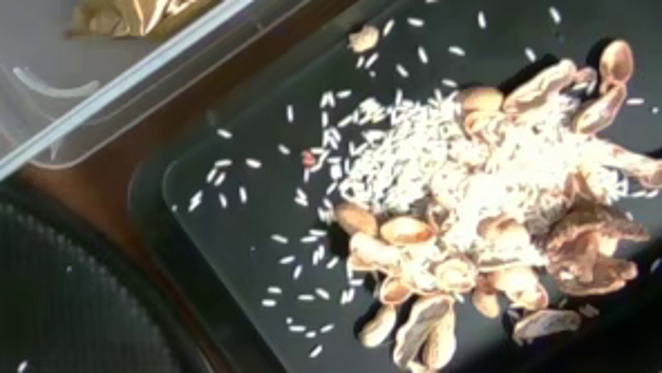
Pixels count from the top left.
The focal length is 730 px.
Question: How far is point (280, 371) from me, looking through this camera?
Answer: The depth is 13.1 inches.

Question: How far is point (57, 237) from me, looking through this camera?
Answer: The depth is 12.3 inches.

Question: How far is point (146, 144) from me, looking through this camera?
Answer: The depth is 12.4 inches.

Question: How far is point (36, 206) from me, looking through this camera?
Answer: The depth is 12.1 inches.

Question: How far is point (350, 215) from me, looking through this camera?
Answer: The depth is 12.8 inches.

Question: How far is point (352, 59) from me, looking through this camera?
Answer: The depth is 12.6 inches.

